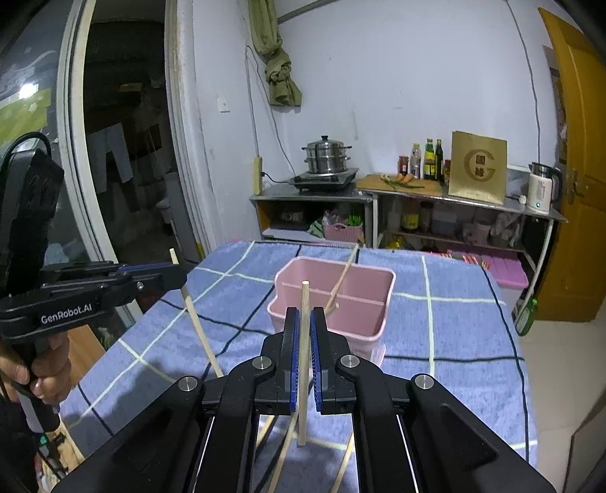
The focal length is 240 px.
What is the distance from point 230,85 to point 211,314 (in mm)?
1295

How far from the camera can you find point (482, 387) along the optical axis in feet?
0.72

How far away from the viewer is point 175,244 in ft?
8.52

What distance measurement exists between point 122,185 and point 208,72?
99.75 inches

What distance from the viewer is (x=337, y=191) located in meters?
1.26

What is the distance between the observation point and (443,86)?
3.405 ft

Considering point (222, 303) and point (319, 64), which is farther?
point (319, 64)

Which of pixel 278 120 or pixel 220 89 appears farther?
pixel 278 120

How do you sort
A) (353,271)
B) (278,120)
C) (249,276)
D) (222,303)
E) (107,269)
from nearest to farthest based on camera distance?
1. (107,269)
2. (353,271)
3. (222,303)
4. (249,276)
5. (278,120)

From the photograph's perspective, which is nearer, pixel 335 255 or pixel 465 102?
pixel 335 255

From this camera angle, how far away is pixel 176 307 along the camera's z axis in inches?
19.02

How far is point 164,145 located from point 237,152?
6.284 feet

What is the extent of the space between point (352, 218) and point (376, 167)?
0.49 meters

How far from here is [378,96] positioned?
127.1cm

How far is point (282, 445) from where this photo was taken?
0.21m

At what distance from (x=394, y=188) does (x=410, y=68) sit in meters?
0.88

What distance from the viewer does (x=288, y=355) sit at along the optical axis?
3.19 inches

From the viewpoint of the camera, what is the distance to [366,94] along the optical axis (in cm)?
130.0

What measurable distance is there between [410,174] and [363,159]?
397 millimetres

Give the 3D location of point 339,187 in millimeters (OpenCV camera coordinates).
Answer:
(194, -315, 1245)

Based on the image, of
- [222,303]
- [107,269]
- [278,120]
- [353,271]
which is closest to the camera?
[107,269]

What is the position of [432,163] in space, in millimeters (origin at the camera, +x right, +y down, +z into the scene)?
(793, -519, 1256)

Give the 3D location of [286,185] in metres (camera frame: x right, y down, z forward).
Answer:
(-0.113, -0.410, 1.566)
